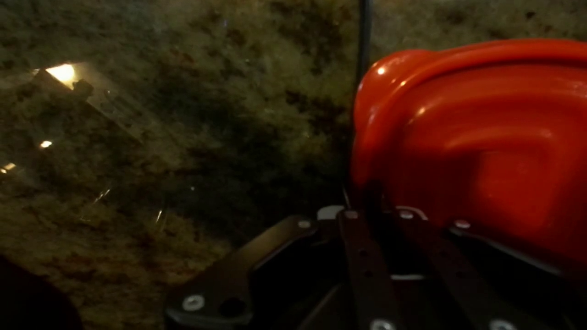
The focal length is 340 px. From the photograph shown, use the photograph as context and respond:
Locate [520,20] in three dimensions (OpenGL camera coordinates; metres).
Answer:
(0.103, 0.067, -0.155)

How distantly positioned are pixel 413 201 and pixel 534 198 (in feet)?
0.217

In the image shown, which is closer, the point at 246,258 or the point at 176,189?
the point at 246,258

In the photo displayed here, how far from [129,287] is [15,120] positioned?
103mm

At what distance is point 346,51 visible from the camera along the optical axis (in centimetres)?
15.4

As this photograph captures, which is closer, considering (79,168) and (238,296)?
(238,296)

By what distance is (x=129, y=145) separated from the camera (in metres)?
0.162

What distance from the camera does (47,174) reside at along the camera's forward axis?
6.45 inches

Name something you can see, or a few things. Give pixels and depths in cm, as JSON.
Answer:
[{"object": "red dish", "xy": [500, 137], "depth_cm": 16.0}]

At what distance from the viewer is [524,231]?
186 millimetres

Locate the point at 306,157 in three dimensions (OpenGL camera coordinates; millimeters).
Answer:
(5, 5, -172)

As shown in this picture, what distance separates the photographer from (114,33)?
14.3cm

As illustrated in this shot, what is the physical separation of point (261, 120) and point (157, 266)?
0.104 metres

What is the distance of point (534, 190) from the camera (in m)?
0.175

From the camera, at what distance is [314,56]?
0.503ft

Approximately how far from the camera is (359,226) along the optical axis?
118mm

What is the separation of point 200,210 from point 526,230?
17.9 centimetres

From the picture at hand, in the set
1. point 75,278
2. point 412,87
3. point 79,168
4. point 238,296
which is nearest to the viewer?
point 238,296
